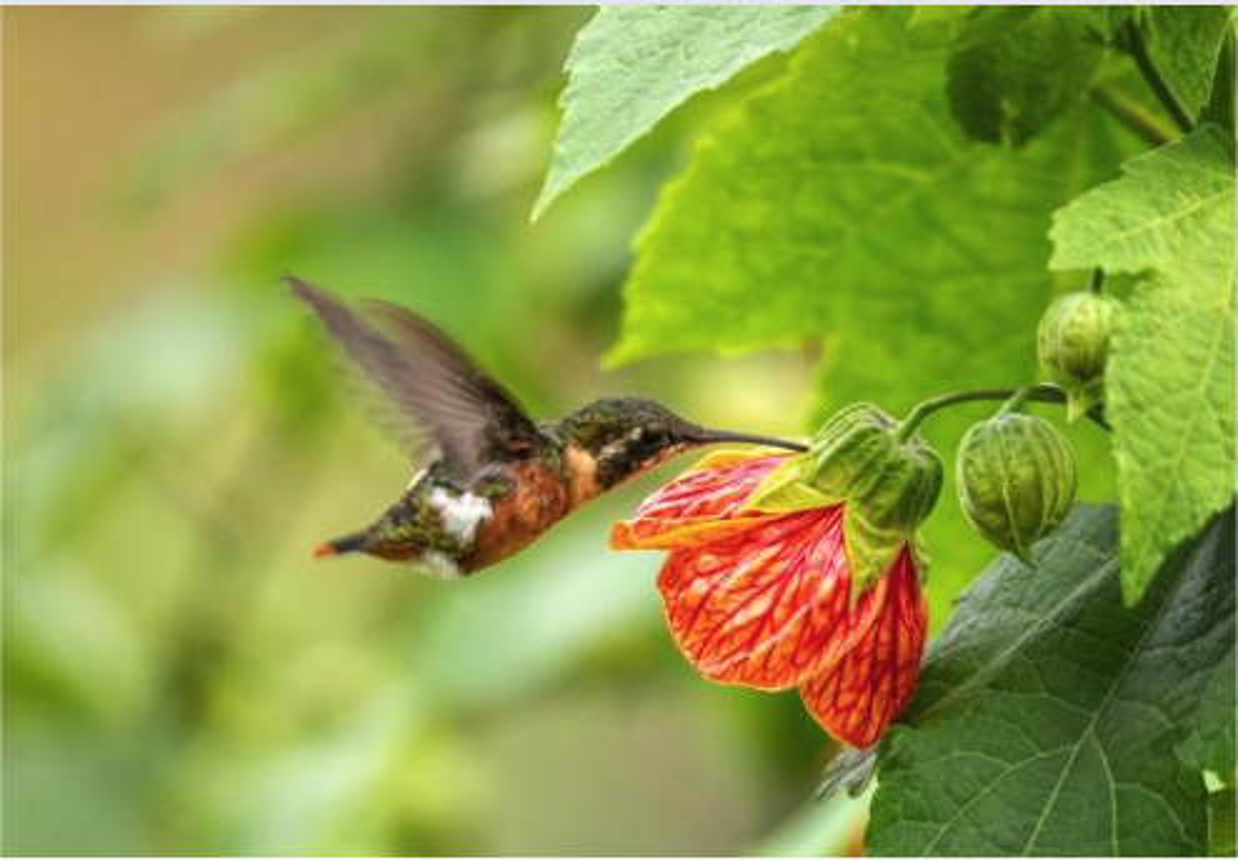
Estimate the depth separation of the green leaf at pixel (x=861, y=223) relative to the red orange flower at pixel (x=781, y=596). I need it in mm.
84 millimetres
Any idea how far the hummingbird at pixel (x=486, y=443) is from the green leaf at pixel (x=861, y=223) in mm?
66 millimetres
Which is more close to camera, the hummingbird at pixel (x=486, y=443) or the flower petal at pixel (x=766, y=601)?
the flower petal
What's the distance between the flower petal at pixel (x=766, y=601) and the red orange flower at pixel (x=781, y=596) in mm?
2 millimetres
